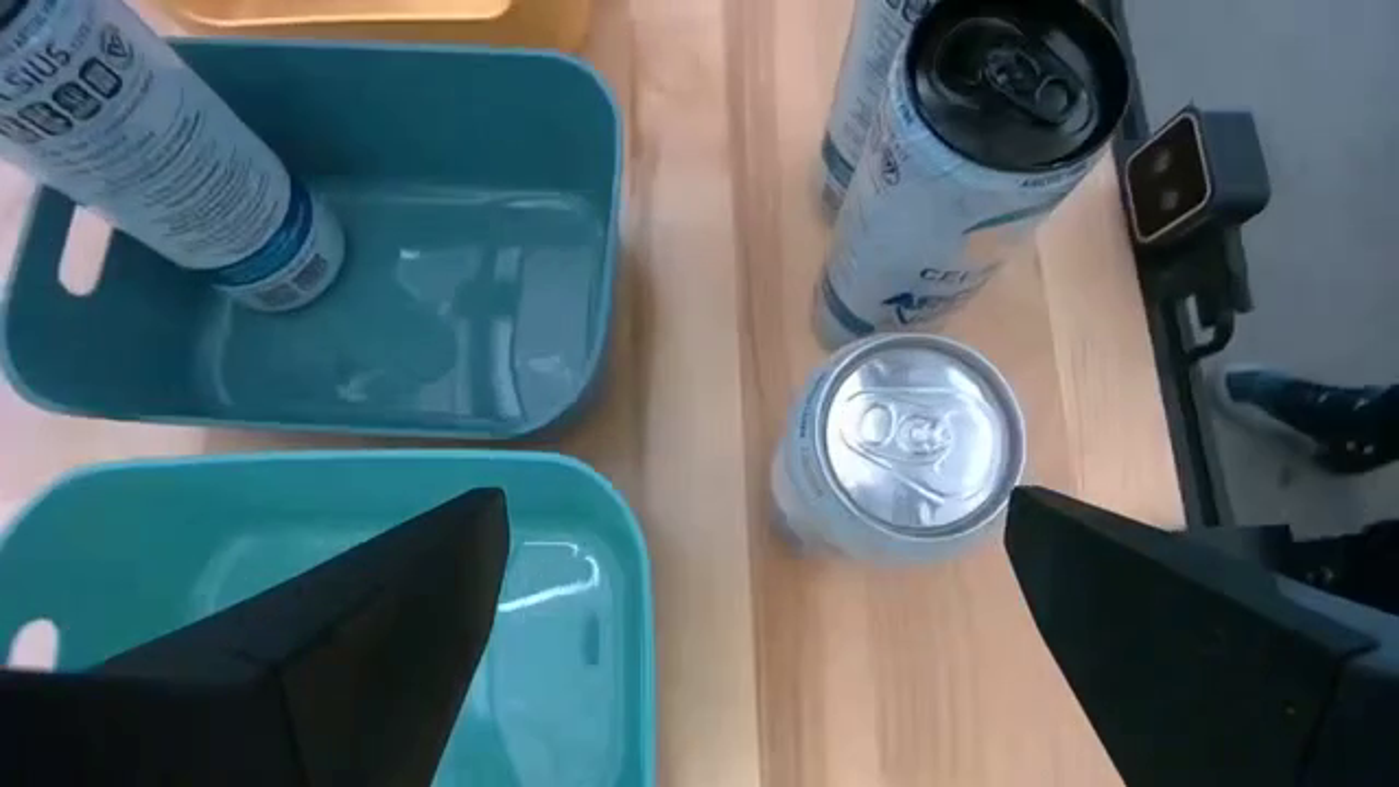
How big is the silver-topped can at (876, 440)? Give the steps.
Physical size ≈ 6.0 cm
Edge pixels: (789, 416), (1016, 479)
Size in pixels = sqrt((1016 - 789)^2 + (479 - 416)^2) = 236 px
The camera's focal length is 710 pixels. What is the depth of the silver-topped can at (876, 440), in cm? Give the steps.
Distance = focal length * physical size / size in pixels = 710 * 6.0 / 236 = 18.1 cm
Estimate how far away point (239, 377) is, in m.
0.309
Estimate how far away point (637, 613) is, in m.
0.234
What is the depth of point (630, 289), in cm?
32.3
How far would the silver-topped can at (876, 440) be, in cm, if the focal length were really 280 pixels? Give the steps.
Distance = focal length * physical size / size in pixels = 280 * 6.0 / 236 = 7.1 cm
